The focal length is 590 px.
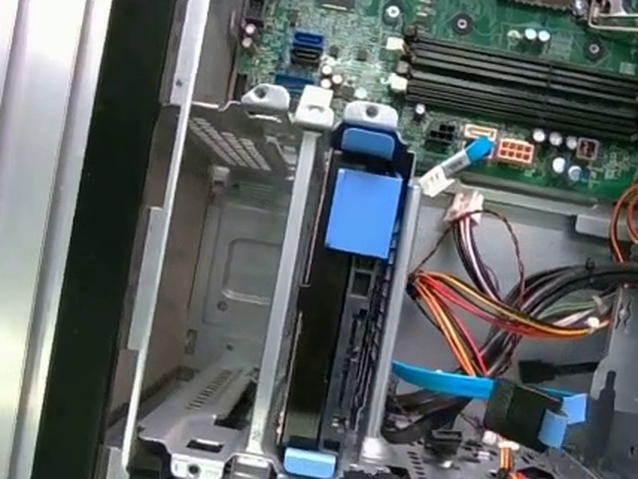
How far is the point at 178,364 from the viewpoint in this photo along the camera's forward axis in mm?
326

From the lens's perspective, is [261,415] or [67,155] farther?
[67,155]

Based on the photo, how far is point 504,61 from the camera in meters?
0.331

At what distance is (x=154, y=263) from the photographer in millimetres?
185

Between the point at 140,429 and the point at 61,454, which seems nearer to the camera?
the point at 61,454

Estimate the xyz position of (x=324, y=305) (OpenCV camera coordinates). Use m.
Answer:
(0.002, 0.022, 0.197)

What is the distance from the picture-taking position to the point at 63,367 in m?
0.178

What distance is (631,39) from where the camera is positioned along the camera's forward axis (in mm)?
336

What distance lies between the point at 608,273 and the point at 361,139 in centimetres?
17.1

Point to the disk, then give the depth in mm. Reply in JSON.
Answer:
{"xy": [355, 294], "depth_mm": 198}

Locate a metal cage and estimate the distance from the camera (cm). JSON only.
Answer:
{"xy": [230, 355], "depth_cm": 34.9}

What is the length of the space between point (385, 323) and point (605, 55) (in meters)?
0.236

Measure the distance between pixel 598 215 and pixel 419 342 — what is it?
0.127 metres

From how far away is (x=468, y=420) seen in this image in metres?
0.339

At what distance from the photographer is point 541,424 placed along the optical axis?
0.451 ft

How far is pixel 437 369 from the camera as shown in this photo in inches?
13.50

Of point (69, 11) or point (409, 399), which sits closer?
point (409, 399)

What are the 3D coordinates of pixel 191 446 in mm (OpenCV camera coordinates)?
(-46, 75, 209)

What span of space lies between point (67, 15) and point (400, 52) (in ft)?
0.658
